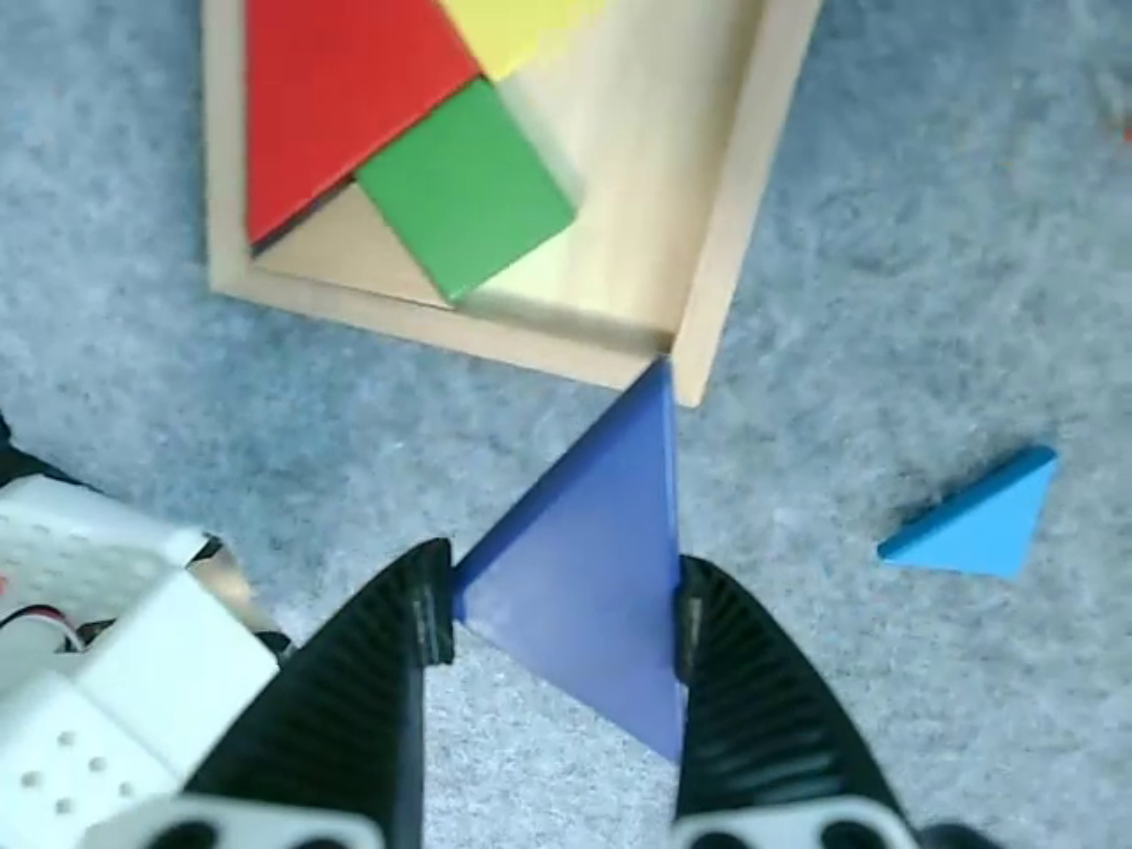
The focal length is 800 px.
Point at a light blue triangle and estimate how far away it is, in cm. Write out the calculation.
Location: (982, 517)
Endpoints: (957, 490), (1011, 575)
Size in the image = √((1011 - 957)² + (575 - 490)²) = 101 px
Real size ≈ 2.6 cm
Distance from the camera = focal length · real size / size in the image = 800 · 2.6 / 101 = 20.6 cm
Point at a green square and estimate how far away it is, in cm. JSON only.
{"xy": [464, 186], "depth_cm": 17.4}
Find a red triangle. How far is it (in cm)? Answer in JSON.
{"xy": [338, 91], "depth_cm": 16.6}
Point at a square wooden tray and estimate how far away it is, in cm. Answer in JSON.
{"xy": [741, 213], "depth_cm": 17.1}
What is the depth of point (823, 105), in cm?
16.8
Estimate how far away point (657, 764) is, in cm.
26.2
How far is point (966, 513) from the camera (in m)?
0.199
